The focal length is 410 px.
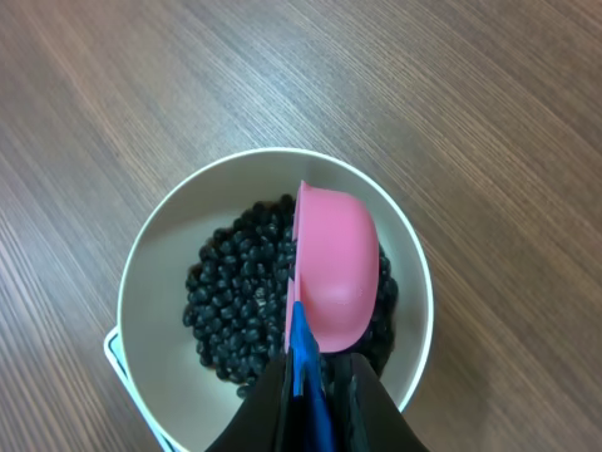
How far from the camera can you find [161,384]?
0.228 meters

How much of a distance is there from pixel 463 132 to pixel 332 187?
0.132m

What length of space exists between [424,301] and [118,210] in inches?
11.00

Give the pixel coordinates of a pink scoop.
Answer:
(339, 263)

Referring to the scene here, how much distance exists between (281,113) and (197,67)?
97 millimetres

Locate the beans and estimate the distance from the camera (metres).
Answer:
(226, 301), 0.260 metres

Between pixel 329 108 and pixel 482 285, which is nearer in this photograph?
pixel 482 285

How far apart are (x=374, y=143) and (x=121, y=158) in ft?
0.739

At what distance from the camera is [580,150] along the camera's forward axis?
0.925 feet

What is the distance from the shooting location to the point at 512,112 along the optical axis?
0.979ft

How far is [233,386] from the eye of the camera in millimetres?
261

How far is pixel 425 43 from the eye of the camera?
32.6 centimetres

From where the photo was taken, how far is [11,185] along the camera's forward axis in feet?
1.297

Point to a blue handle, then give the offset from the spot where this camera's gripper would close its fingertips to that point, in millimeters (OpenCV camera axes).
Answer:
(300, 358), offset (-5, -7, -10)

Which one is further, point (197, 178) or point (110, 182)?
point (110, 182)

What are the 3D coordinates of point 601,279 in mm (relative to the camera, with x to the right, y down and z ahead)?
(203, 36, 262)

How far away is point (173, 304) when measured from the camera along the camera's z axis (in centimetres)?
26.0

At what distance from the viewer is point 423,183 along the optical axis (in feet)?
0.997

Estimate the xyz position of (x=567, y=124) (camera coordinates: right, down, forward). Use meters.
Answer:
(0.196, -0.074, 0.287)

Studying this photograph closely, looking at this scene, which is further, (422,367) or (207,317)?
(207,317)
